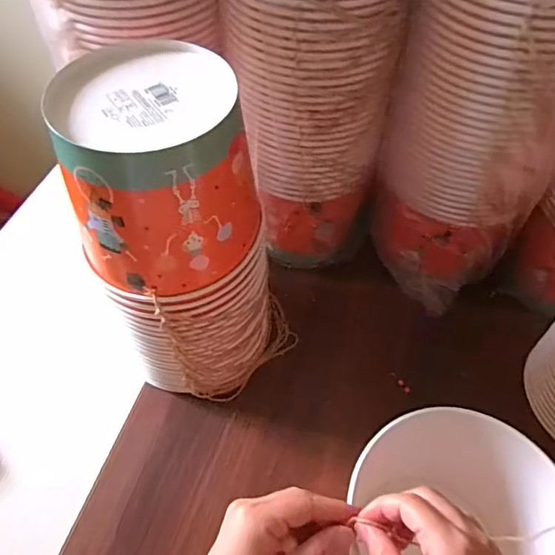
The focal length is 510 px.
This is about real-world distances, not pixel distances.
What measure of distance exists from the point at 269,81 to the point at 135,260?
195 millimetres

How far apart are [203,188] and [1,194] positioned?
97.6cm

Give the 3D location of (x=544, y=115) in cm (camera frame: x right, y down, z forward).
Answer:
(21.0, -12.8, 39.8)

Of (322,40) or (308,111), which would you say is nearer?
(322,40)

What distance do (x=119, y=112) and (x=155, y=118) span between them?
27 millimetres

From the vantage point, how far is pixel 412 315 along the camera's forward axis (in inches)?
24.63

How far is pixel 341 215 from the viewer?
2.033 feet

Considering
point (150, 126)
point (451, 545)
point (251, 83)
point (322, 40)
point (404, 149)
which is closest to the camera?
point (451, 545)

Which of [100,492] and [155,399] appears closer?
[100,492]

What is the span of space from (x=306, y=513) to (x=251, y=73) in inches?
14.04

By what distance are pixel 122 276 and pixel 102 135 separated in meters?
0.110

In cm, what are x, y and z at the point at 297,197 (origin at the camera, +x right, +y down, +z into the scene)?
(2.2, -8.5, 53.8)

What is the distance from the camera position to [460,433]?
0.393 m

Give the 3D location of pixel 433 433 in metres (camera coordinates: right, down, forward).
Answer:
(0.121, 0.121, 0.393)

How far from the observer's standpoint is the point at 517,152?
1.398 feet

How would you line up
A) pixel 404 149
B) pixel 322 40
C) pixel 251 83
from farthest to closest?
pixel 404 149, pixel 251 83, pixel 322 40

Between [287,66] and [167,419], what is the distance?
0.364 meters

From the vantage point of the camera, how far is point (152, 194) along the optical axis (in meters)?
0.343

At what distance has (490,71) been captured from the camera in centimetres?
39.6

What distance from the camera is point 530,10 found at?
1.149ft

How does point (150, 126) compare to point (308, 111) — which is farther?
point (308, 111)

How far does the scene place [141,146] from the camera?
33.2 centimetres

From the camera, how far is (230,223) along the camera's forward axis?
391 mm
